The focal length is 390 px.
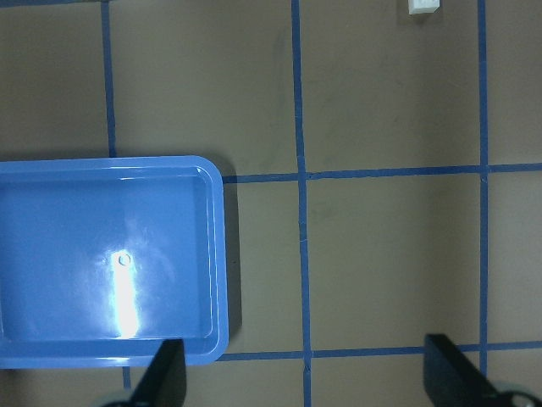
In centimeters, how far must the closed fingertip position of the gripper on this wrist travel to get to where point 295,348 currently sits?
39.6

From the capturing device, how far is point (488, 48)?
50.2 centimetres

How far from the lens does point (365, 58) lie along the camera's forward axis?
1.652ft

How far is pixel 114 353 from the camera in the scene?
50.9 centimetres

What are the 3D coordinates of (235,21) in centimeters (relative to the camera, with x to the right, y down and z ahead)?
(-4.8, -23.1, 50.1)

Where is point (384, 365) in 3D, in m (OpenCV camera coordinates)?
(0.152, 0.219, 0.532)

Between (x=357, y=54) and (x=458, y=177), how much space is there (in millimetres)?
206

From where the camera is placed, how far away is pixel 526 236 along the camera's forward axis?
51.9cm

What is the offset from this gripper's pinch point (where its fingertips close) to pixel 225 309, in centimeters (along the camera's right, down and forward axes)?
(-7.1, 7.5, 33.7)

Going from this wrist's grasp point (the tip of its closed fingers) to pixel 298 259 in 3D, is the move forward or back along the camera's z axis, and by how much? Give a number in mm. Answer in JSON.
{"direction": "forward", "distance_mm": 362}

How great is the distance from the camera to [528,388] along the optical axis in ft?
1.75

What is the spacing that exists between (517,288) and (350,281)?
0.23m

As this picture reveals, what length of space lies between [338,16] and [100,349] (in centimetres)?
52.9

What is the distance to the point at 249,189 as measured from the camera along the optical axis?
1.693 ft

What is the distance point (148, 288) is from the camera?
20.64 inches

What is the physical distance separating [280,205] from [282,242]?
0.162 ft

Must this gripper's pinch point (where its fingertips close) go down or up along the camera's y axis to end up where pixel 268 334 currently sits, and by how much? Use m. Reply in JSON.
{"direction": "down", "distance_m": 0.118}

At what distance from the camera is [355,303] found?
52.6 cm

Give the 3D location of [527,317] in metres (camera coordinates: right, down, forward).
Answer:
(0.342, 0.153, 0.527)

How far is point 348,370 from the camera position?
1.749 feet

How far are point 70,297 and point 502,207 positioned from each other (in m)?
0.58

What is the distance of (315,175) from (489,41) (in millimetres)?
280
